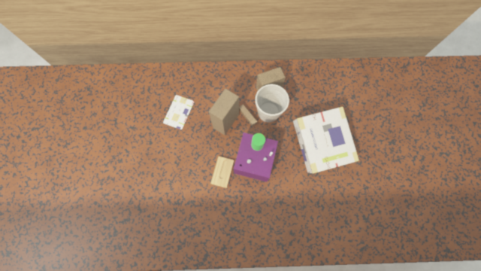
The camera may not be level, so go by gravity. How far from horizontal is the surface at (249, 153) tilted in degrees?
0
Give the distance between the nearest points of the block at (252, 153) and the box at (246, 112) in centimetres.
4
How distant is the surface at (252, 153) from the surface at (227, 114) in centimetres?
11
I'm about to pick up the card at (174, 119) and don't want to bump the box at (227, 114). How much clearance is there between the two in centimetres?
8
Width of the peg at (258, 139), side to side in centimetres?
3
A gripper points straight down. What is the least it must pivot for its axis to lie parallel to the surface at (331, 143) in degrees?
79
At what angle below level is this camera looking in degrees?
74
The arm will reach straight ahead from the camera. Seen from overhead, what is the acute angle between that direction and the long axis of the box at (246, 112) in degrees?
38
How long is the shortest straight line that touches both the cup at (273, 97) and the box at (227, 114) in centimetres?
4
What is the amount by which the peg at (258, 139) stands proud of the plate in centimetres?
5
